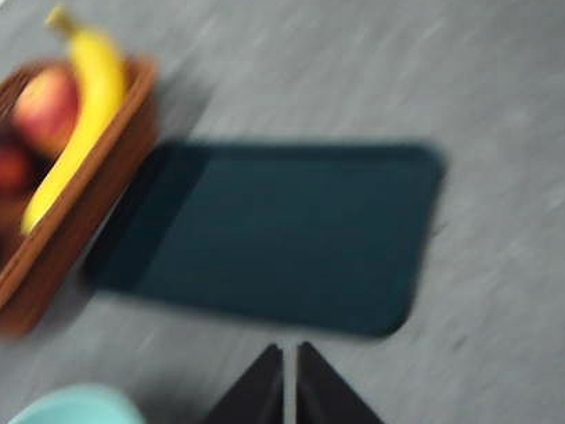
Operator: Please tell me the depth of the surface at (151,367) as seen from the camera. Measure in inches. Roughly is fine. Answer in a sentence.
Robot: The surface at (151,367) has a depth from the camera of 17in.
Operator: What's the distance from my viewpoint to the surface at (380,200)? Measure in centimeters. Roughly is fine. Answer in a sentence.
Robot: The camera is separated from the surface at (380,200) by 44cm.
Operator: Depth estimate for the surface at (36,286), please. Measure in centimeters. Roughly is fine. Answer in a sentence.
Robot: The estimated depth of the surface at (36,286) from the camera is 47cm.
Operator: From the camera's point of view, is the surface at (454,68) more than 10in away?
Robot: Yes
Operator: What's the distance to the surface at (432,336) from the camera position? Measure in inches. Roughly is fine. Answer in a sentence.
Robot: In camera coordinates, the surface at (432,336) has a depth of 14in.
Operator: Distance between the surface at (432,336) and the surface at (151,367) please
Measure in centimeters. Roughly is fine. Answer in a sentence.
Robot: A string stretched from the surface at (432,336) to the surface at (151,367) would measure 19cm.
